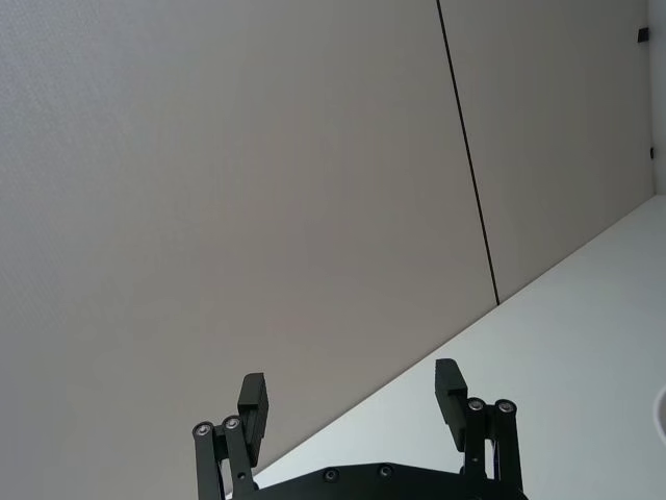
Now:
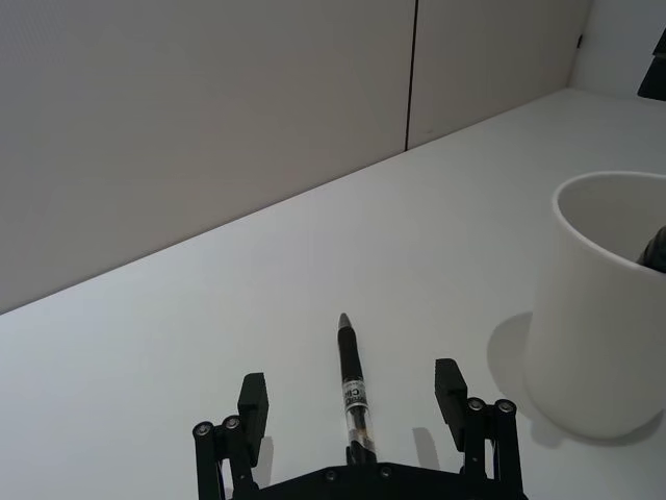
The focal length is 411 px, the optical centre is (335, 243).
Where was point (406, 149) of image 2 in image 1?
[498, 303]
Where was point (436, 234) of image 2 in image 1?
[550, 403]
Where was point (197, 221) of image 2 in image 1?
[315, 418]
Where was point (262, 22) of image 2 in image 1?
[346, 243]
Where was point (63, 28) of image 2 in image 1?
[205, 297]
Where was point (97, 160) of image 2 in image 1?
[231, 387]
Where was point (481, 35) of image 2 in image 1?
[544, 185]
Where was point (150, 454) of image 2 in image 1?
out of view
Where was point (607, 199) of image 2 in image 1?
out of view
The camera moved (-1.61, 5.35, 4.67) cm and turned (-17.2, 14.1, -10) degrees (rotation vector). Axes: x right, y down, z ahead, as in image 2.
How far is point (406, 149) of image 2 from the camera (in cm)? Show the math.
In image 1: (498, 303)
Lens distortion: small
With the camera's turn undone = (498, 303) rotated by (17.2, -14.1, 10) degrees = (387, 196)
Shift in y = 196 − 149 = 47 px
Pixels from centre = 196 − 243 = -47 px
Depth = (focal length × move down − pixels from centre × move ahead) ÷ shift = (411 × 5.35 − (-47) × 4.67) ÷ 47 = (2198.85 − (-219.49)) ÷ 47 = 2418.34 ÷ 47 = 51.5 cm
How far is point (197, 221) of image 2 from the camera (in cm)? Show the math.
In image 1: (315, 418)
Lens distortion: small
With the camera's turn undone = (315, 418) rotated by (17.2, -14.1, 10) degrees = (196, 276)
Shift in y = 276 − 221 = 55 px
Pixels from centre = 276 − 243 = 33 px
Depth = (focal length × move down − pixels from centre × move ahead) ÷ shift = (411 × 5.35 − 33 × 4.67) ÷ 55 = (2198.85 − 154.11) ÷ 55 = 2044.74 ÷ 55 = 37.2 cm
